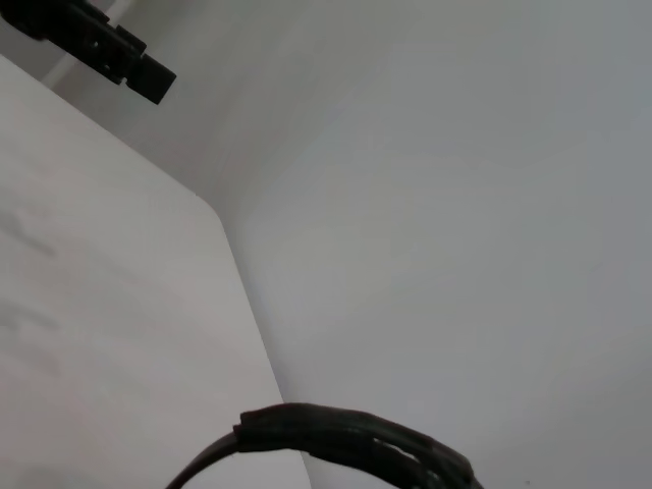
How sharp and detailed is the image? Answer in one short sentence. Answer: The image is rather soft, with little fine detail on the pale surfaces.
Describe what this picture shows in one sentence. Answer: A tilted view shows a white surface with faint shadows beside a plain grey one, with a black jointed object at the top left and a curved black object at the bottom.
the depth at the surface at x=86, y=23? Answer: 9.2 inches or so.
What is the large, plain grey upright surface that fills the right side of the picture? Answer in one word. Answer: Wall
